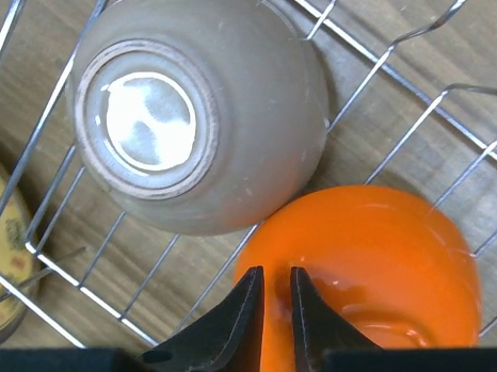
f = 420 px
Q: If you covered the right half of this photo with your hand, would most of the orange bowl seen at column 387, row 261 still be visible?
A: No
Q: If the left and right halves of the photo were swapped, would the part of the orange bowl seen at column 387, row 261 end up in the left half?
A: Yes
